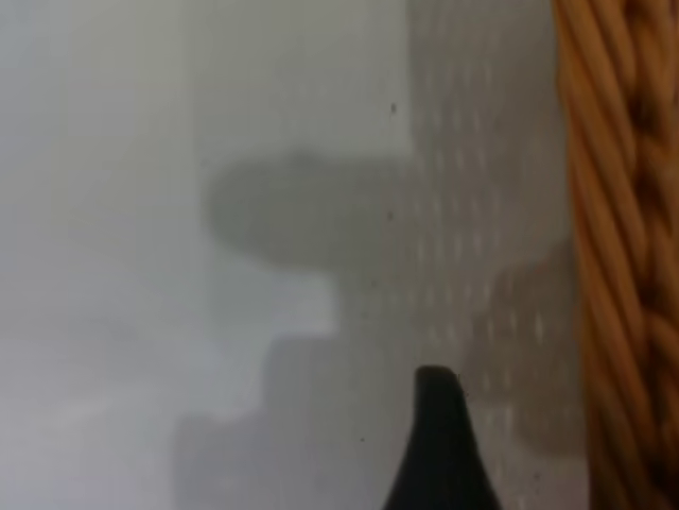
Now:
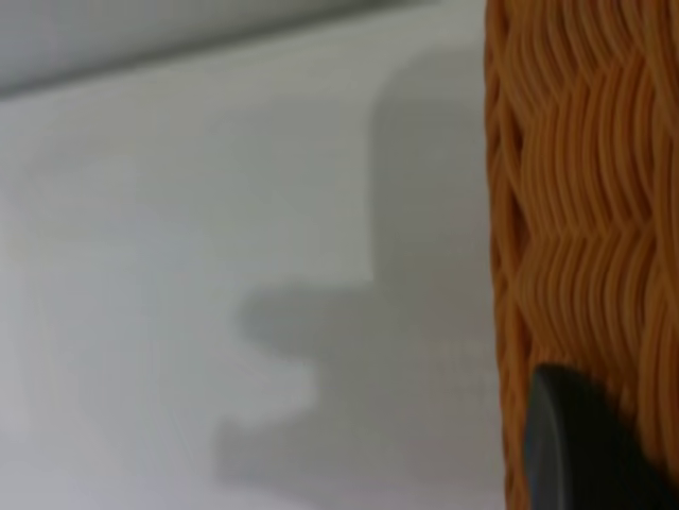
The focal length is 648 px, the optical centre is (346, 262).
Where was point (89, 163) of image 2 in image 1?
out of view
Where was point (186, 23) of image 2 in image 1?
out of view
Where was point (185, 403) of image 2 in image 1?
out of view
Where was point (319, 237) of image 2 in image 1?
out of view
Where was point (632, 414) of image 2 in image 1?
on the gripper
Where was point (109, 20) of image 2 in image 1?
out of view
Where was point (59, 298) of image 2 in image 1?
out of view
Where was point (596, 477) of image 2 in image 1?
on the gripper
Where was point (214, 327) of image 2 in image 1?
out of view
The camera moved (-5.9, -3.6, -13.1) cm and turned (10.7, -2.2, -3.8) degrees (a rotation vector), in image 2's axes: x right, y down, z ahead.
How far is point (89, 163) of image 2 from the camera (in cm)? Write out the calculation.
Same point in image 1: out of view, so can't triangulate
Depth ≈ 33.2 cm
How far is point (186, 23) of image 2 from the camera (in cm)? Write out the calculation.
Same point in image 1: out of view, so can't triangulate
Depth ≈ 33.0 cm
